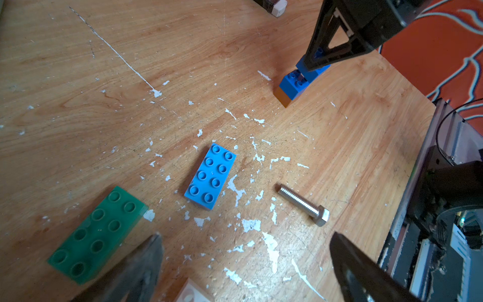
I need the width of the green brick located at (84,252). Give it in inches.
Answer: ~1.3 in.
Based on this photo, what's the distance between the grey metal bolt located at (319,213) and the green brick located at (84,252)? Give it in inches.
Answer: ~9.0 in.
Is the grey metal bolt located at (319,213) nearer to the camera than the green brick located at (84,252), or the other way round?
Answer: The green brick.
